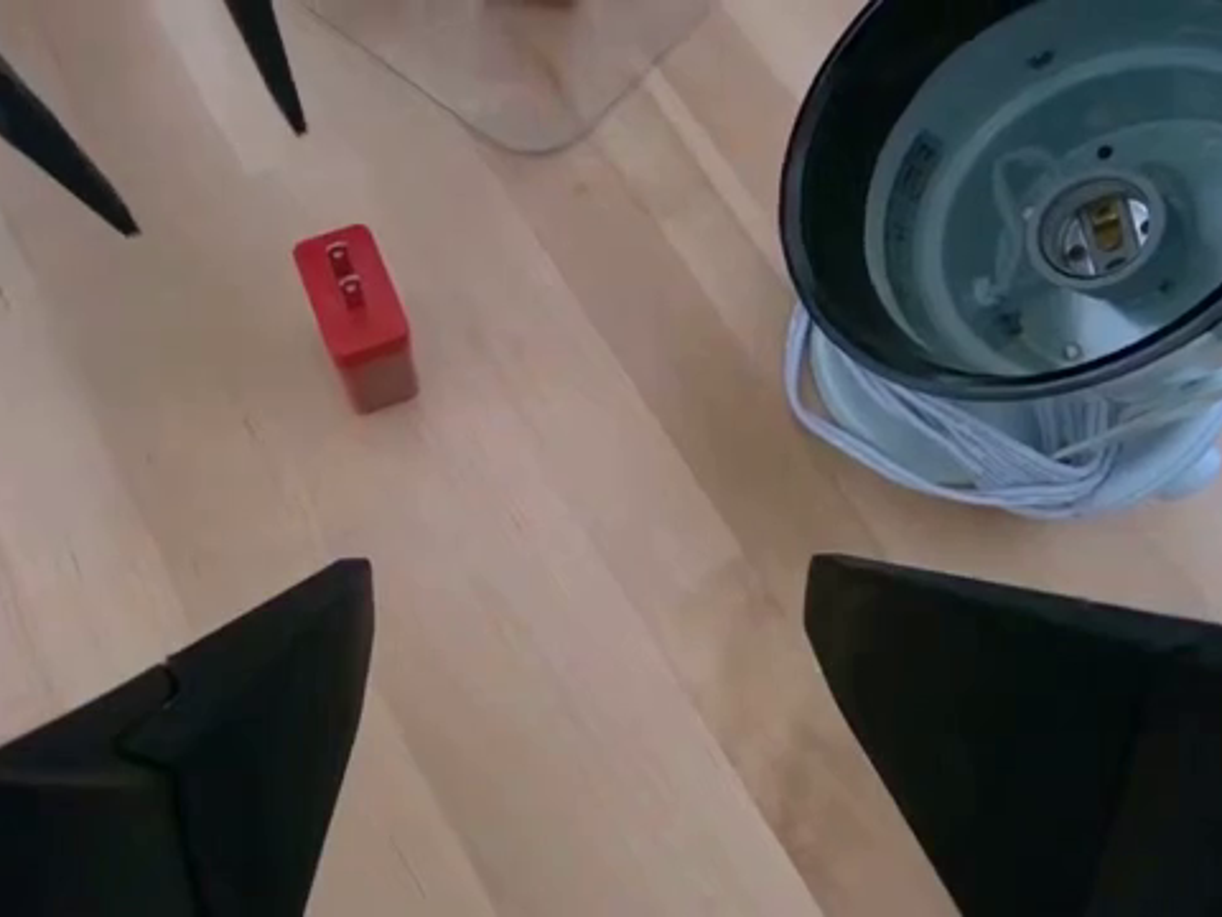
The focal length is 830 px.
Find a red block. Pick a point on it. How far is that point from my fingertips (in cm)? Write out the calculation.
Where the fingertips would meet: pixel (606, 599), depth ≈ 10.9 cm
Red block: pixel (360, 317), depth ≈ 27.4 cm
Ahead = object depth − fingertip depth = 27.4 − 10.9 = 16.5 cm
Right of the fingertips ≈ -6.6 cm
Down from the fingertips ≈ -6.5 cm
Total distance = √(ahead² + right² + down²) = √(16.5² + (-6.6)² + (-6.5)²) = 18.9 cm
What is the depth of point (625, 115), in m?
0.369
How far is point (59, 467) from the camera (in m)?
0.307
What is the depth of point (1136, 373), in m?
0.187
